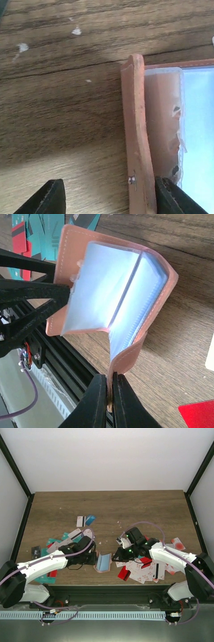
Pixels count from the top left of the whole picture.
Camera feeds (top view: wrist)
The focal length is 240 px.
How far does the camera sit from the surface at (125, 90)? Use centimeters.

13.4cm

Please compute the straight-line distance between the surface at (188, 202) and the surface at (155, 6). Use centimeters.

13.0cm

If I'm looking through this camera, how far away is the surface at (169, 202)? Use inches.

2.8in

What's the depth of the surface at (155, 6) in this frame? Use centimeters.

15.9cm

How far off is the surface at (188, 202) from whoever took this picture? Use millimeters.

70mm

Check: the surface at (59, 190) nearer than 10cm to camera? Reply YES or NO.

YES

